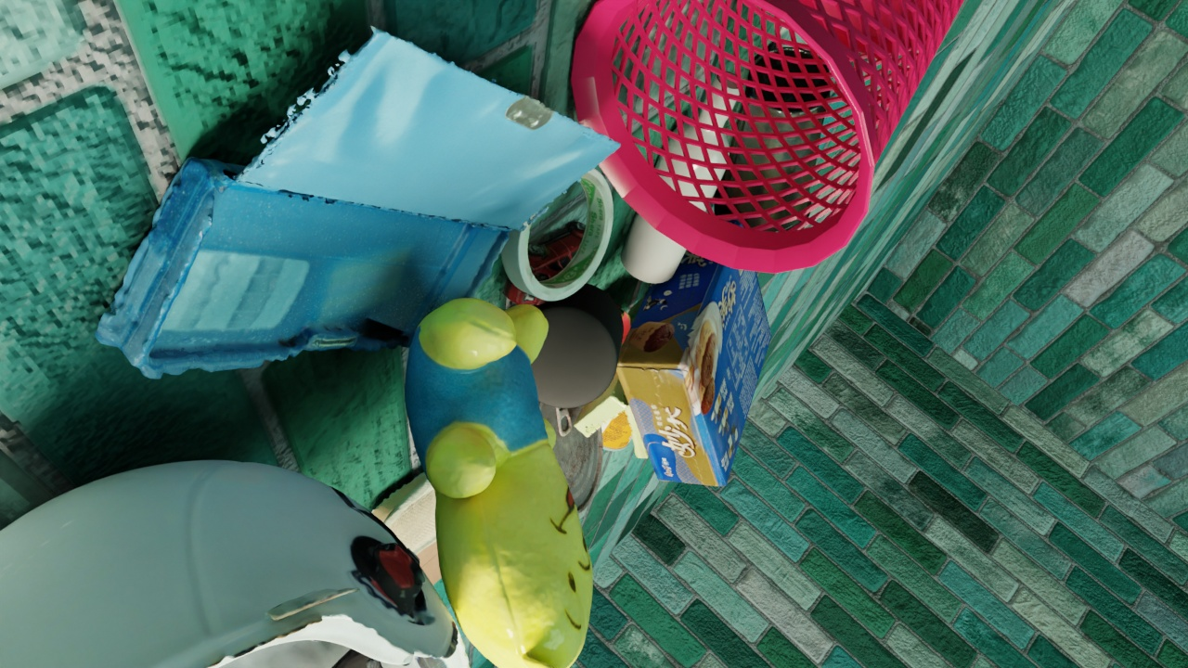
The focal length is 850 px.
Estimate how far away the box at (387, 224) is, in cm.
41.1
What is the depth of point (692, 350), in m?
0.760
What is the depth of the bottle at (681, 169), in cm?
68.7
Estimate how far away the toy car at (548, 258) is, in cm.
62.4
